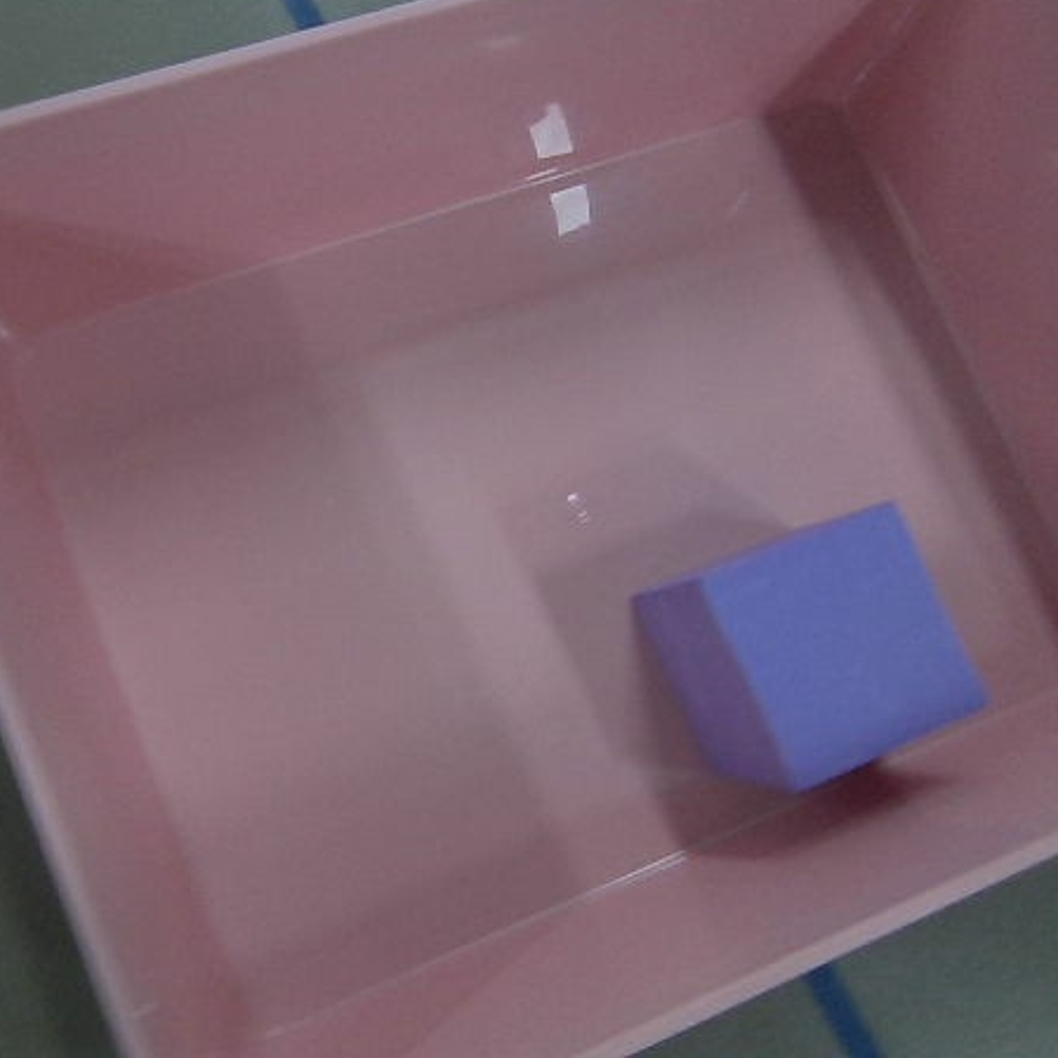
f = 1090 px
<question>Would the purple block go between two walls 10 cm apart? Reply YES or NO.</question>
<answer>YES.</answer>
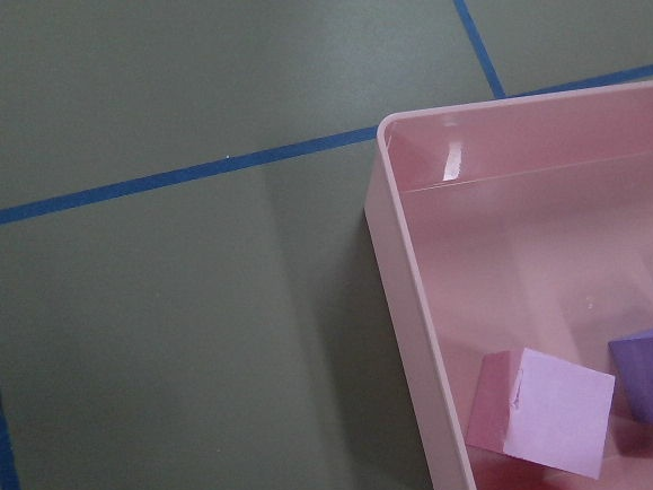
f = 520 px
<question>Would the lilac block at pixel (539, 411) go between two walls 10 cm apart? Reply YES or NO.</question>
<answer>YES.</answer>
